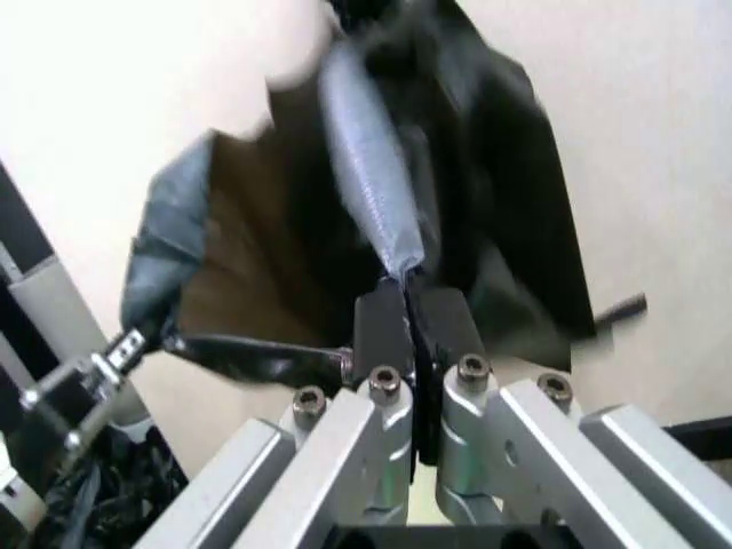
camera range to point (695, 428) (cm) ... 49.9
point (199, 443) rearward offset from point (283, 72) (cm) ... 28.4
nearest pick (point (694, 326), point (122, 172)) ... point (694, 326)
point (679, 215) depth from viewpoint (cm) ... 41.1
